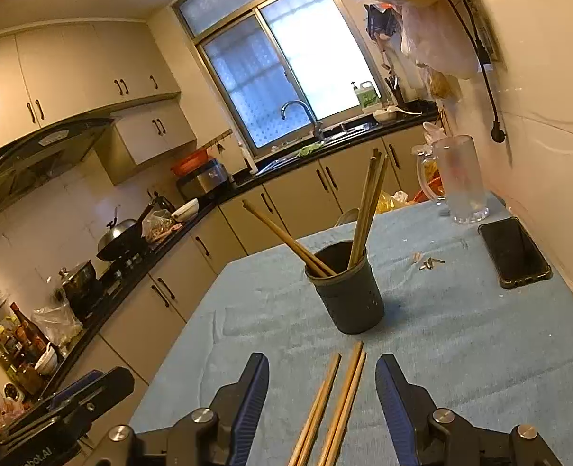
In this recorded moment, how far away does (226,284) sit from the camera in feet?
2.312

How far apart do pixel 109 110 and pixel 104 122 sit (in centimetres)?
27.8

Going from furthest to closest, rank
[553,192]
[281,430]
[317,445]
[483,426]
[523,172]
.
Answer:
[523,172] → [553,192] → [281,430] → [317,445] → [483,426]

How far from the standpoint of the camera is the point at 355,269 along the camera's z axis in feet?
1.059

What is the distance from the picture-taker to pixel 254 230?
6.188 feet

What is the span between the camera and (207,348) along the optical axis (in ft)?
1.621

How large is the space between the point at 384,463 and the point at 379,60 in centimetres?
210.3

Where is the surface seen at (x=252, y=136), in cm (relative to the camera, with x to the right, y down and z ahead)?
(-28.9, -79.2, 230.0)

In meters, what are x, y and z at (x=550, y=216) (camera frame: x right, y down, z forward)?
(0.534, -0.066, 0.419)

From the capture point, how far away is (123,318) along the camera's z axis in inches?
40.92

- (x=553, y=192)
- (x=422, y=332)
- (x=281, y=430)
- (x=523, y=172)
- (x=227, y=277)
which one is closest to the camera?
(x=281, y=430)

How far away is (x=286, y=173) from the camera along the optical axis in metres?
1.645

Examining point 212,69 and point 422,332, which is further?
point 212,69

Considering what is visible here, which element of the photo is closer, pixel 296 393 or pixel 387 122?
pixel 296 393

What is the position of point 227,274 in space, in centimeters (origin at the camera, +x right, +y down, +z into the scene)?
(-15.8, 10.6, 75.7)

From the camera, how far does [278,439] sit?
0.858 feet

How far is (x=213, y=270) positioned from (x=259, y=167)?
0.868m

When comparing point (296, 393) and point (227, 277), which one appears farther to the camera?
point (227, 277)

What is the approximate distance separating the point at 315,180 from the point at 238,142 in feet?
2.911

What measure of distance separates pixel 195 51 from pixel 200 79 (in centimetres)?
27.3

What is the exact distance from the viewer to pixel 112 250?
135.8 centimetres

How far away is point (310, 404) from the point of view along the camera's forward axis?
29.0 cm

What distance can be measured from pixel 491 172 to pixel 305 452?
3.092 feet
